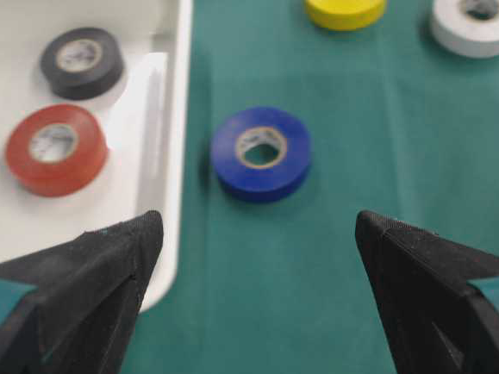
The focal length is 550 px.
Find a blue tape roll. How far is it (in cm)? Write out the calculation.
Position in the image: (268, 183)
Endpoints: (211, 155), (309, 155)
Size in pixels = 309 − 211 = 98 px
Physical size ≈ 7.3 cm
Distance from the camera = focal length × physical size / size in pixels = 550 × 7.3 / 98 = 41.0 cm
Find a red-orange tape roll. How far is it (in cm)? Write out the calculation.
Position in the image: (57, 151)
Endpoints: (17, 177), (97, 123)
Size in pixels = √((97 − 17)² + (177 − 123)²) = 97 px
Physical size ≈ 7.1 cm
Distance from the camera = focal length × physical size / size in pixels = 550 × 7.1 / 97 = 40.3 cm
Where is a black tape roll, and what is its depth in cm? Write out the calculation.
Position in the image: (82, 62)
Endpoints: (45, 76), (119, 51)
Size in pixels = √((119 − 45)² + (76 − 51)²) = 78 px
Physical size ≈ 6.4 cm
Distance from the camera = focal length × physical size / size in pixels = 550 × 6.4 / 78 = 45.1 cm
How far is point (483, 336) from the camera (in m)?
0.089
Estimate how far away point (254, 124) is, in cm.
41.9
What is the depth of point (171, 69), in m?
0.463
